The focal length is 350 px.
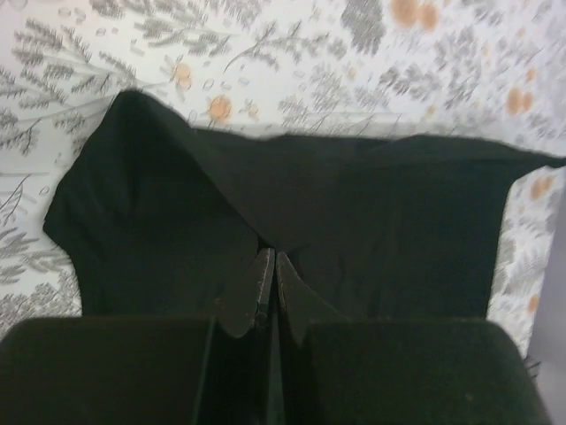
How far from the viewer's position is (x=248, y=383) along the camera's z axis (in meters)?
0.057

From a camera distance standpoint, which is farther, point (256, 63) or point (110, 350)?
point (256, 63)

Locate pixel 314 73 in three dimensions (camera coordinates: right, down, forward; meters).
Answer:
(0.035, -0.130, 0.316)

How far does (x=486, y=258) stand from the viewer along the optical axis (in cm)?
51.0

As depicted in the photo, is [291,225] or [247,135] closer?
[247,135]

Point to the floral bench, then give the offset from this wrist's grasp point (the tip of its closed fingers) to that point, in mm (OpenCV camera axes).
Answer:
[265, 52], offset (-7, -154, 139)

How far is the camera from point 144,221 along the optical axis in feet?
0.847

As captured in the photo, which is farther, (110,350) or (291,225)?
(291,225)

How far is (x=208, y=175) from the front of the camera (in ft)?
0.877

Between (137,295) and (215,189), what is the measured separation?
10.1 centimetres

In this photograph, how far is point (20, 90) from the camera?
21.0 centimetres

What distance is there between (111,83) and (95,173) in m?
0.062

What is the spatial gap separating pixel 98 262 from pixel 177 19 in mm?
184

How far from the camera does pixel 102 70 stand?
23.0 centimetres

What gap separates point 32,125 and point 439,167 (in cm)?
40.4

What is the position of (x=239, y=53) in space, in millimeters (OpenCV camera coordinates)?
(-29, -130, 277)

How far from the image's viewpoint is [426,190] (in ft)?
1.380

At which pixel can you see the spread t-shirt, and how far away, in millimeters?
(370, 221), 388 millimeters

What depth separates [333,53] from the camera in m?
0.324
